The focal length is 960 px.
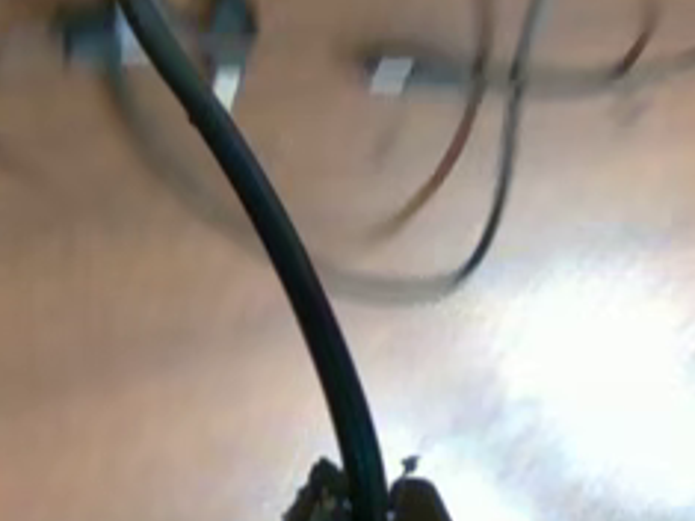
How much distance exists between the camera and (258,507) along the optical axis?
1.123 feet

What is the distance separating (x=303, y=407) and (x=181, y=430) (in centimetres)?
4.3

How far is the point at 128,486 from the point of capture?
0.320 m

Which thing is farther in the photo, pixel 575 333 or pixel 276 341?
pixel 575 333

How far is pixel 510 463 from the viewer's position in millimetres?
387

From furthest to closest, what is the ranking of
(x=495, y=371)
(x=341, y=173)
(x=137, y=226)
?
1. (x=495, y=371)
2. (x=341, y=173)
3. (x=137, y=226)

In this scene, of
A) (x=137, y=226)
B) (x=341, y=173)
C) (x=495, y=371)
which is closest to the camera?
(x=137, y=226)

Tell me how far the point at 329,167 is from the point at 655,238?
0.153 m

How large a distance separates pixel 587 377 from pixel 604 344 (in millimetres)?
15

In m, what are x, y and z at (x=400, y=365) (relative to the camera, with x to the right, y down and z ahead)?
(0.020, 0.038, 0.356)

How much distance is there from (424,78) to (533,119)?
0.166 ft

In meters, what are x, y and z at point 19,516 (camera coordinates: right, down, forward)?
(-0.101, 0.078, 0.307)

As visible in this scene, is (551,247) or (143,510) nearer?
(143,510)

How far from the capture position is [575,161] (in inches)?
14.65

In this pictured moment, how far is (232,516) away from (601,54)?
22.0 cm

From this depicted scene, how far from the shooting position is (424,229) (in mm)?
349

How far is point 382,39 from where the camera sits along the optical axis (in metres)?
0.327

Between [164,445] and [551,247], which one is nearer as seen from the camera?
[164,445]

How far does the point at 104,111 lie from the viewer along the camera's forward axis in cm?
29.3

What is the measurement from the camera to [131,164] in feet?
0.983

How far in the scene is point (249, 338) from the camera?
1.077 feet

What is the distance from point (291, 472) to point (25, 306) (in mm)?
110

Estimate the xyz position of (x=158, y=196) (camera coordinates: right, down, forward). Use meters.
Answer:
(-0.059, -0.020, 0.305)
